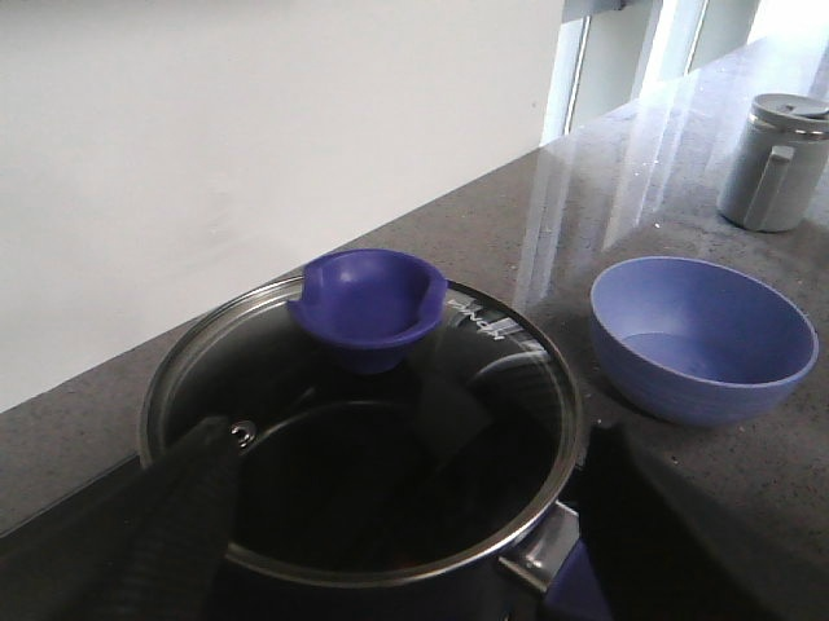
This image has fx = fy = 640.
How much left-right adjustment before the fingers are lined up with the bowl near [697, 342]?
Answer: Right 22.6 cm.
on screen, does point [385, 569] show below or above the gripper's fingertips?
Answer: Below.
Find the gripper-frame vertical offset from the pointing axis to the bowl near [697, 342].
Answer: Down 14.7 cm.
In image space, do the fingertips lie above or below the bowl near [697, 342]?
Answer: Below.
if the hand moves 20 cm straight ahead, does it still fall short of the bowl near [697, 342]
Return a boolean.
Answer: True
